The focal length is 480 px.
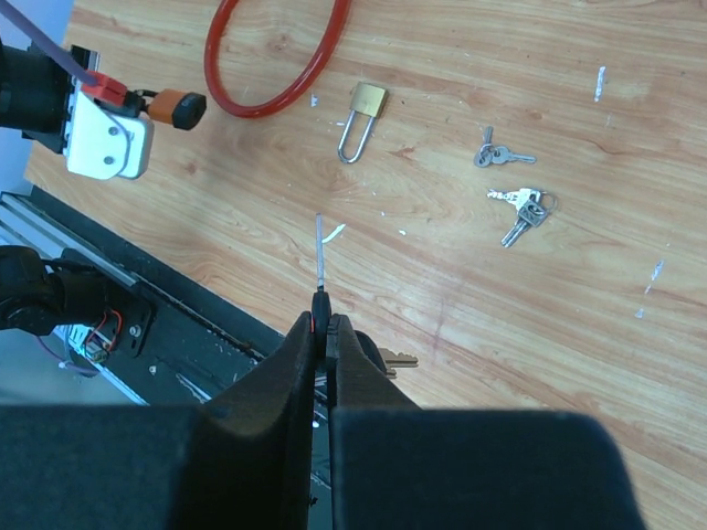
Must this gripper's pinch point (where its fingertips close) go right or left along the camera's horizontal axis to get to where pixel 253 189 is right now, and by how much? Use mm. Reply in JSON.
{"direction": "left", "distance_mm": 97}

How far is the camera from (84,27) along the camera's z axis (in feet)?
2.175

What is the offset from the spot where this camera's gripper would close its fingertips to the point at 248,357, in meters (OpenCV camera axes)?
(-0.101, 0.077, 0.342)

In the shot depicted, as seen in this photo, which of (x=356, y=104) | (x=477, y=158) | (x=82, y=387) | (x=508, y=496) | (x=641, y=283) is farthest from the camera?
(x=82, y=387)

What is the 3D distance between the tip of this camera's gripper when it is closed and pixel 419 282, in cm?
26.7

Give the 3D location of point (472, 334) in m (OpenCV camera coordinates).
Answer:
(0.096, 0.056, 0.384)

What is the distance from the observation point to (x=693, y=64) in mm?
326

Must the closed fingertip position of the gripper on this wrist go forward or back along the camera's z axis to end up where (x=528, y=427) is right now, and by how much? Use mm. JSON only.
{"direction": "back", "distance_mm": 116}

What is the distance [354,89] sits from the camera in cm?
45.0

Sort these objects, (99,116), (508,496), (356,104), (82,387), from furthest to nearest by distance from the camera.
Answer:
(82,387)
(356,104)
(99,116)
(508,496)

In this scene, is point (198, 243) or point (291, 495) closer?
point (291, 495)

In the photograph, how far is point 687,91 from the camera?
32.6cm

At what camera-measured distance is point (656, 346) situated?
12.83 inches

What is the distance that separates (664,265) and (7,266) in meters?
0.585

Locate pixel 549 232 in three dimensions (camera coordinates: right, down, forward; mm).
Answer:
(149, -25, 363)

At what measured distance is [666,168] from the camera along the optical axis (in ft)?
1.081

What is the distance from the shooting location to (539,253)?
365mm

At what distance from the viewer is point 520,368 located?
0.366 m

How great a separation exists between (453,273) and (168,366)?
13.48 inches

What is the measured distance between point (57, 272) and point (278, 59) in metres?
0.356

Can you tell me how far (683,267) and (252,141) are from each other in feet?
1.317

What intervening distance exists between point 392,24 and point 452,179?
16.1 centimetres

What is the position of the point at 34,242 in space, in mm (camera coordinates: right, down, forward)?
(-467, -33, 684)

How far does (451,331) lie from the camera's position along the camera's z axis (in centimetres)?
39.3

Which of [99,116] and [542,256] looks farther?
[542,256]

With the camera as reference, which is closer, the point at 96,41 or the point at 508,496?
the point at 508,496
